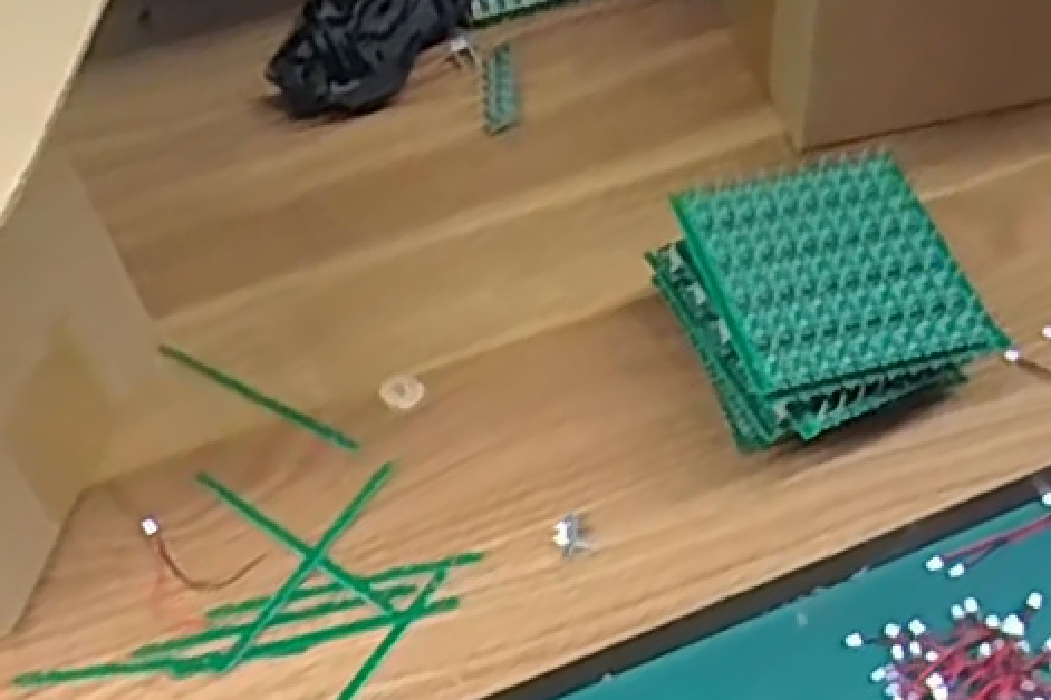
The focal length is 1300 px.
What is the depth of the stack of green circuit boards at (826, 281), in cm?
44.8
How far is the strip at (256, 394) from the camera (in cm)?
45.8
